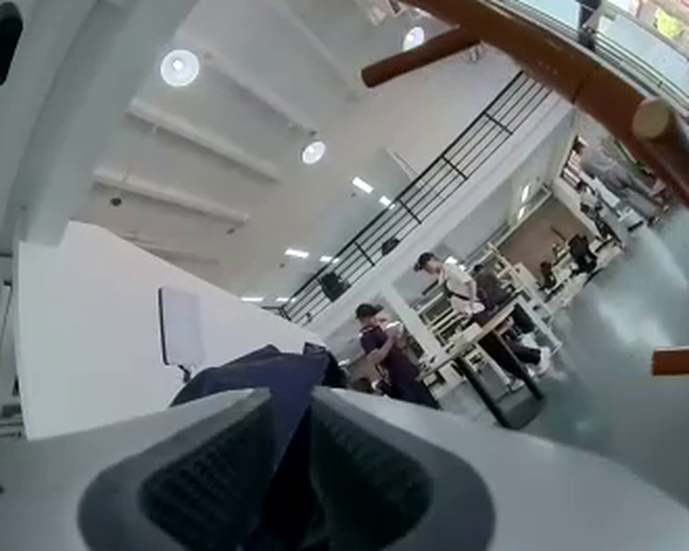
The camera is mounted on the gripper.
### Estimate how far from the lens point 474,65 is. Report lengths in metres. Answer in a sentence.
In this image, the depth of point 474,65 is roughly 5.445 metres.

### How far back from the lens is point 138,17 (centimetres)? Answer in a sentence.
From the lens, point 138,17 is about 86.5 centimetres away.

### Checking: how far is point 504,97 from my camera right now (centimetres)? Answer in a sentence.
In this image, the depth of point 504,97 is roughly 522.9 centimetres.

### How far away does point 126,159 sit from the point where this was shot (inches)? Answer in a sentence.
Point 126,159 appears at a camera distance of 174.7 inches.

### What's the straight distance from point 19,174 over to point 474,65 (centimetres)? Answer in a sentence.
The estimated distance from point 474,65 to point 19,174 is 724.8 centimetres.

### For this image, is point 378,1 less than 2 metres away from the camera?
no

